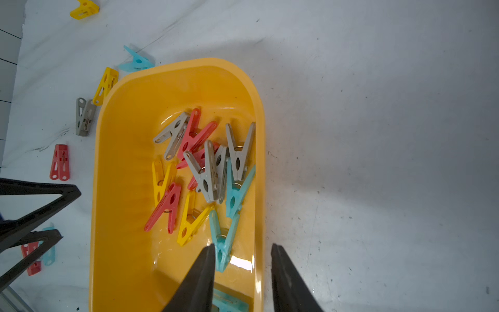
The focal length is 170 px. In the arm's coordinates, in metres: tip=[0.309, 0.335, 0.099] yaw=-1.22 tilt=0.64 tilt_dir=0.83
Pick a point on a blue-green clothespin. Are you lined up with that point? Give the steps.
Blue-green clothespin: at (222, 242)
Where the gripper would land if lowered straight down: (255, 242)
Offset right in the image: about -0.048 m
Offset up in the image: about -0.024 m
Image right, in the arm's axes = (cos(yaw), sin(yaw)) = (cos(-1.22), sin(-1.22)) = (0.344, -0.939)
Image up, in the arm's axes = (-sin(yaw), cos(yaw)) = (0.939, 0.344)
Move = offset right * image right + offset up * image up = -0.048 * (0.344, -0.939) + (-0.024) * (0.939, 0.344) = (-0.039, 0.037) m
Goal = tip + move = (0.309, 0.335) + (-0.039, 0.037) = (0.270, 0.372) m
Distance to move = sqrt((-0.039)^2 + 0.037^2) = 0.054 m
Lined up (within 0.02 m)? 0.054 >= 0.02, so no
